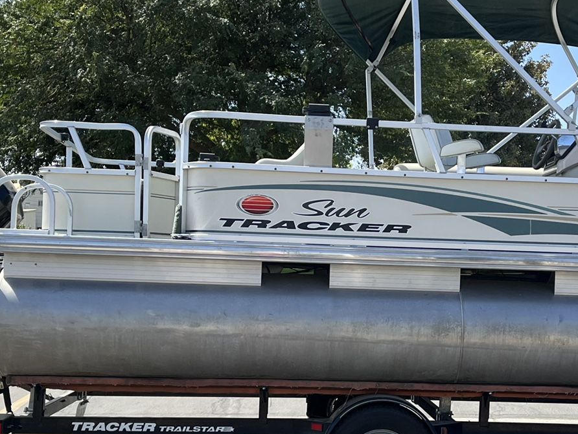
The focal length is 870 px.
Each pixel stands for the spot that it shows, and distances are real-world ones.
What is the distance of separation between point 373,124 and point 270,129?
9518mm

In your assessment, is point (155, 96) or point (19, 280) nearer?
point (19, 280)

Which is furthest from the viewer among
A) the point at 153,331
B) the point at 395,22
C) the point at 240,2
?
the point at 240,2

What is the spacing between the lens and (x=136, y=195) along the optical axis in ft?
18.5

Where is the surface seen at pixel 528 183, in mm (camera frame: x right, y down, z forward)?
(1544, -216, 5557)

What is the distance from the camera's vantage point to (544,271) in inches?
219

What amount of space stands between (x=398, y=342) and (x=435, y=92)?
10.7m

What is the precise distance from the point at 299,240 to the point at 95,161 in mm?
1928

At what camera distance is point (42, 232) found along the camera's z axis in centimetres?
558

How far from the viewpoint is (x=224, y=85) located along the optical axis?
14.4m

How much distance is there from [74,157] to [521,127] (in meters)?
10.0

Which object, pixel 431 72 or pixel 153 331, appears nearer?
pixel 153 331

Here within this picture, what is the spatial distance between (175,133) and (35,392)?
1.88 meters

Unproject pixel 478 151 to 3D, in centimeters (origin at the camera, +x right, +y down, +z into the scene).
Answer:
(130, -44, 594)

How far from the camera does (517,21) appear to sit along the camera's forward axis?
27.1 feet

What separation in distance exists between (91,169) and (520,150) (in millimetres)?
14067

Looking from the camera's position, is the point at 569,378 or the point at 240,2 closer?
the point at 569,378

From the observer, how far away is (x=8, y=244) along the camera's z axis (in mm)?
5446

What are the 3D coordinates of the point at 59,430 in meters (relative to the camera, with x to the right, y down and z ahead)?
(-1.45, 1.35, 5.57)

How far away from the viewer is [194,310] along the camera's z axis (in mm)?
5352

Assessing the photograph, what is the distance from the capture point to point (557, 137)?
6.15 m

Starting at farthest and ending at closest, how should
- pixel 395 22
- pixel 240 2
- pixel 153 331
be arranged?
1. pixel 240 2
2. pixel 395 22
3. pixel 153 331

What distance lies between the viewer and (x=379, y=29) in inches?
324
